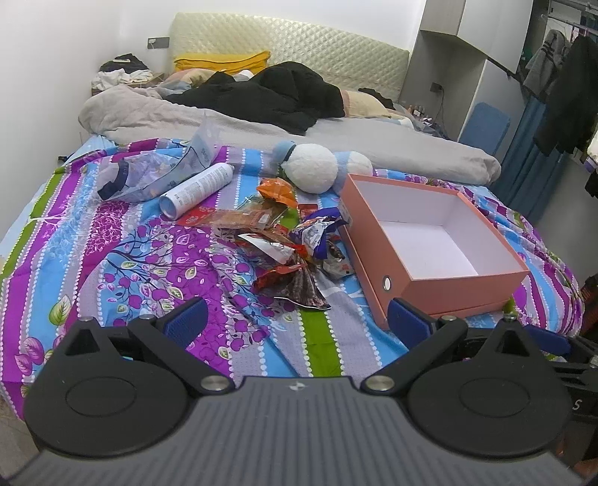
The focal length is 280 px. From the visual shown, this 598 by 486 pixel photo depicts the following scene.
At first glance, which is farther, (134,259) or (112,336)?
(134,259)

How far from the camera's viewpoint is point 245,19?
148.1cm

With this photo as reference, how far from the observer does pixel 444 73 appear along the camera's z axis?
6.229ft

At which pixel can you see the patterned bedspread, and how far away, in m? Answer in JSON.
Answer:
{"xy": [150, 262], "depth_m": 0.426}

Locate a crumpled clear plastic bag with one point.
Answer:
(150, 176)

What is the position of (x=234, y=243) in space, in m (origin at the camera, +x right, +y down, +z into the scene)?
(-0.120, 0.014, 0.516)

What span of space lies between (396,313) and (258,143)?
28.56 inches

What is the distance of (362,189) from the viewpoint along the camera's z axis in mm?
603

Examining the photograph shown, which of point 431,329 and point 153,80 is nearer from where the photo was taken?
point 431,329

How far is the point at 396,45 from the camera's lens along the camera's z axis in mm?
1789

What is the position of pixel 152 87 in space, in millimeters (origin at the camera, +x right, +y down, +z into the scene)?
(-644, -651, 982)

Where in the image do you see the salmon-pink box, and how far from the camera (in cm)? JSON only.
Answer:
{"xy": [441, 284], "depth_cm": 36.4}

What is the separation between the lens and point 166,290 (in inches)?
15.29

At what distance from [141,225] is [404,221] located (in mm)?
605

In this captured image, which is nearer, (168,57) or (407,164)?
(407,164)

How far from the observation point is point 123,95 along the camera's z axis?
2.541 feet

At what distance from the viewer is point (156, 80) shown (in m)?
1.481

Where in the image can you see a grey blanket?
(224,123)

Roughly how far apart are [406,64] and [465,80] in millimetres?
510

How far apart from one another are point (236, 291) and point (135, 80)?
66.62 inches

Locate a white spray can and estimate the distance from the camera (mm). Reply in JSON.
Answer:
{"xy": [198, 189], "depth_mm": 564}

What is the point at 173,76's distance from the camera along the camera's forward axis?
1.036 meters
